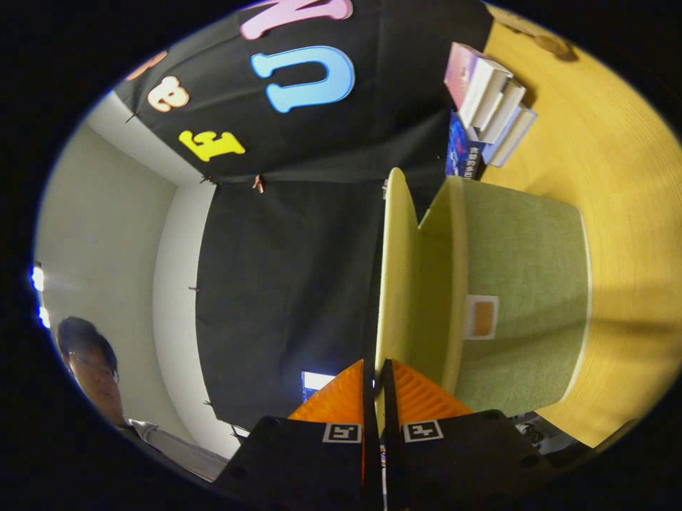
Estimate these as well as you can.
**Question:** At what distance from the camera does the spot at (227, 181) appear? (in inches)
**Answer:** 57.0 in.

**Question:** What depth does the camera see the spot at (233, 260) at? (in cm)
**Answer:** 131.8 cm.

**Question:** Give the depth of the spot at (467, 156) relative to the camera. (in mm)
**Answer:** 389 mm.

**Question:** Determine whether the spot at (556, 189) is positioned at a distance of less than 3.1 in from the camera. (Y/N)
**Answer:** N.

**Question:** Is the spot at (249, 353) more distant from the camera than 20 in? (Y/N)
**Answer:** Y.

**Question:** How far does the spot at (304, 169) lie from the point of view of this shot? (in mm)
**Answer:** 1195 mm.

